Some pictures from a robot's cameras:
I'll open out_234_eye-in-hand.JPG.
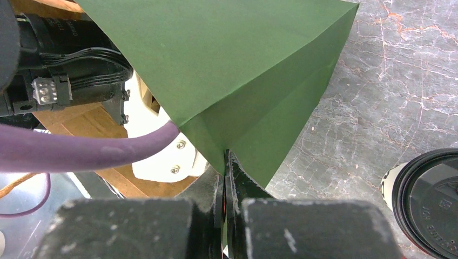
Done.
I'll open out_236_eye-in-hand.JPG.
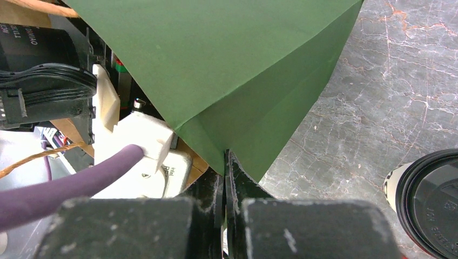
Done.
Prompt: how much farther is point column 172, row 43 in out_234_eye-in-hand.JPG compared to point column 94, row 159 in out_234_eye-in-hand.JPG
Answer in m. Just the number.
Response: 0.071

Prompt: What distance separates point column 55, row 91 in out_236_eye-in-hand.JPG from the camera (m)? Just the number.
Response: 0.132

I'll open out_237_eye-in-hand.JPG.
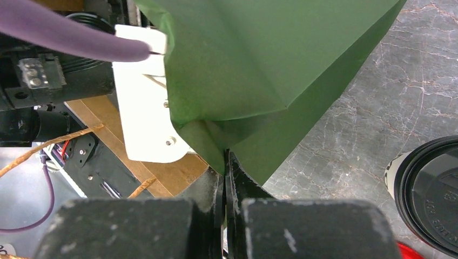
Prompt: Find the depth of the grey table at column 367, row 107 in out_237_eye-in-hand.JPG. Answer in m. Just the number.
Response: 0.289

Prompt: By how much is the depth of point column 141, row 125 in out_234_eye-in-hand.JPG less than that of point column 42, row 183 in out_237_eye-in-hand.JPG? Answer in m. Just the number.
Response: 0.349

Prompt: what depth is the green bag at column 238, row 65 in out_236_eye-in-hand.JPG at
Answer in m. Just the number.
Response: 0.129

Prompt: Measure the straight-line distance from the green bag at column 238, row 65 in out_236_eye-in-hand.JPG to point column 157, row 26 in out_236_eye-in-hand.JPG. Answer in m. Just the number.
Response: 0.046

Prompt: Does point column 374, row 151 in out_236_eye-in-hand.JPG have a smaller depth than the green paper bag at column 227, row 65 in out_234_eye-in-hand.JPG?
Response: no

